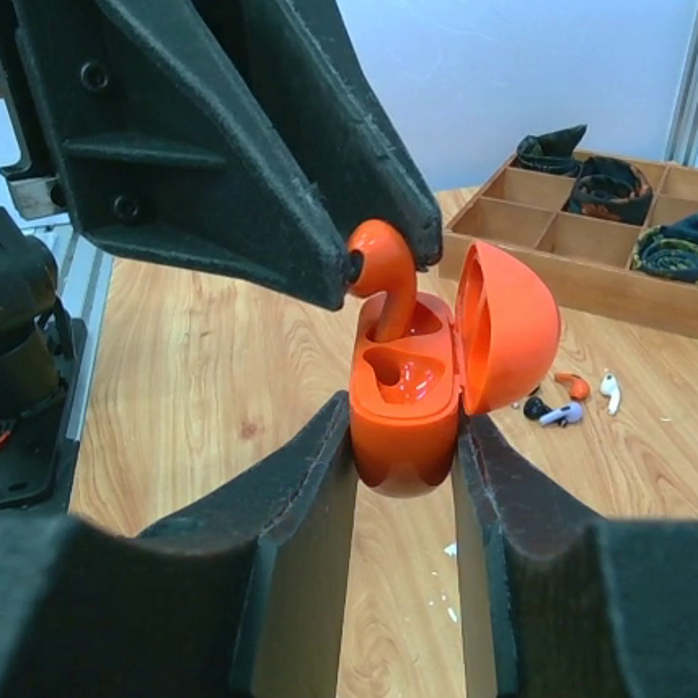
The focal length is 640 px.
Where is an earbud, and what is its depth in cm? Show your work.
Position in the image: (385, 279)
Edges: (379, 220), (387, 340)
Size in pixels = √((387 - 379)² + (340 - 220)²) = 120 px
Actual size ≈ 2.4 cm
Distance from the camera = focal length · actual size / size in pixels = 640 · 2.4 / 120 = 12.8 cm
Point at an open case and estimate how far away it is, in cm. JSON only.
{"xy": [501, 326], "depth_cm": 10.9}
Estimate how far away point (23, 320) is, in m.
0.405
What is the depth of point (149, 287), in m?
0.603
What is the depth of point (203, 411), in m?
0.470
